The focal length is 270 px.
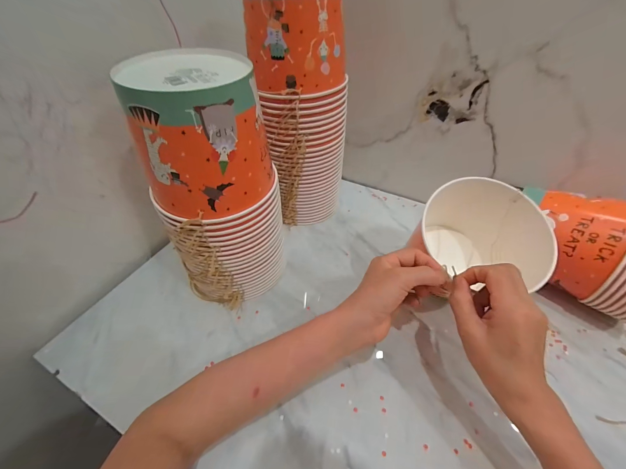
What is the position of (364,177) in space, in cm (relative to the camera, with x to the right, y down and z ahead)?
(12.3, -13.6, 64.5)

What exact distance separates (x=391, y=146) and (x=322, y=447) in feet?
1.730

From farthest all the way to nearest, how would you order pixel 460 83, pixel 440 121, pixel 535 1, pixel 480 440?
pixel 440 121 → pixel 460 83 → pixel 535 1 → pixel 480 440

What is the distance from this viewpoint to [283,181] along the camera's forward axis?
0.492 m

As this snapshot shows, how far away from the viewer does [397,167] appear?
59.0cm

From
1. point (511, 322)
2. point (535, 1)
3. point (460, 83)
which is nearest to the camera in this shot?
point (511, 322)

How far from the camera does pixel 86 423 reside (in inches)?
20.51

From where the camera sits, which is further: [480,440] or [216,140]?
[480,440]

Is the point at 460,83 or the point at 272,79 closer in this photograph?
the point at 272,79

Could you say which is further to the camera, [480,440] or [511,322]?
[480,440]

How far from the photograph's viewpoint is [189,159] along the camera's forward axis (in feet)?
0.862

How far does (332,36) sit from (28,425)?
761mm

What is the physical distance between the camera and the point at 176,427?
26.0 centimetres

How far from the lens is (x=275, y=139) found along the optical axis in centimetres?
43.6

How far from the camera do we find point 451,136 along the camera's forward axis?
50.7cm

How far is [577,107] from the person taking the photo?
0.402m

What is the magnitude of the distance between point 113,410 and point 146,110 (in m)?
0.352

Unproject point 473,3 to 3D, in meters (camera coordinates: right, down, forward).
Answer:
(0.226, -0.327, 0.380)

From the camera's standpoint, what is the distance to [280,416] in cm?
32.9

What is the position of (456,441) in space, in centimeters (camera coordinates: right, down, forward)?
(16.8, 24.2, 31.4)

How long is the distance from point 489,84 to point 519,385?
43.1 centimetres

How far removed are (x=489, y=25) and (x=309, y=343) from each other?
0.500 m

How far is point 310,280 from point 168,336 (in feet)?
0.750
